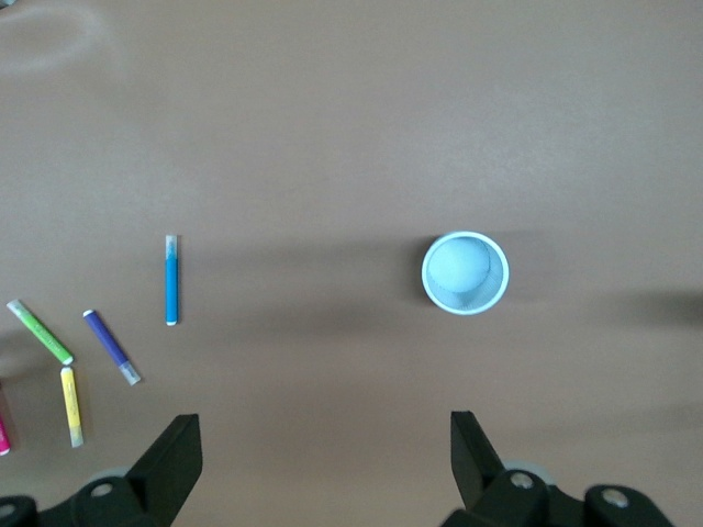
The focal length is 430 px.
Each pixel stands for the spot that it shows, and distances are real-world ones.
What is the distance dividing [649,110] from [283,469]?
0.67m

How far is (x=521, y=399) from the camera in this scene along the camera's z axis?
21.85 inches

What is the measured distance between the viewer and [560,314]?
530 mm

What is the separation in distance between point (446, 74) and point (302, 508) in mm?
640

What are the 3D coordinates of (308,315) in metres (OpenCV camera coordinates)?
(-0.063, 0.069, 0.588)

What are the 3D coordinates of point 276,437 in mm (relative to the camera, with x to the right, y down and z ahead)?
(-115, 254, 625)

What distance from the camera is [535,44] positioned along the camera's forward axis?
48.9 centimetres

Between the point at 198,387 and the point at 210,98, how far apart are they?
414mm

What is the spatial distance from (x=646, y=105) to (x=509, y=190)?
0.571 feet

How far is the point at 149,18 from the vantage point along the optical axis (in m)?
0.56

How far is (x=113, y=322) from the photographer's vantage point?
642 mm

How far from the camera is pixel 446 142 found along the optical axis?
0.52 m

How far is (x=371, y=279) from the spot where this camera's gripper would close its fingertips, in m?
0.41

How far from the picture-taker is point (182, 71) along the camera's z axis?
1.856 ft

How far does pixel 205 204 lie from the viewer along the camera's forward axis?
0.59 meters

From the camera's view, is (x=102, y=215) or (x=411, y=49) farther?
(x=102, y=215)

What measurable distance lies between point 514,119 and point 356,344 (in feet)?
1.14

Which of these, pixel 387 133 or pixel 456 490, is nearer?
pixel 387 133

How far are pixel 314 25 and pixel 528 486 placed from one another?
561 mm

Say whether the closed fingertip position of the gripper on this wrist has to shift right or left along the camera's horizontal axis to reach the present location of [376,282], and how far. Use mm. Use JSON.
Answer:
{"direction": "right", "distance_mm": 40}

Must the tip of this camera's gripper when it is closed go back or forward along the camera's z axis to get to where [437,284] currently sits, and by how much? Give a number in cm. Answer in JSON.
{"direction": "forward", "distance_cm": 37.5}

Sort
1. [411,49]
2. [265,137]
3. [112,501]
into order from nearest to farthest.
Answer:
[112,501] → [411,49] → [265,137]

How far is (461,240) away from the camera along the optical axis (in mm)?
521

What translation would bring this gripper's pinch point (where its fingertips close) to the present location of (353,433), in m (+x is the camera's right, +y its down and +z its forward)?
(0.009, 0.179, 0.439)

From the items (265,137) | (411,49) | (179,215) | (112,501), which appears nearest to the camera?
(112,501)

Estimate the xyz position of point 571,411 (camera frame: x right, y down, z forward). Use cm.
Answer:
(28.2, 18.9, 54.6)

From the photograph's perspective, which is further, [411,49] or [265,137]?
[265,137]
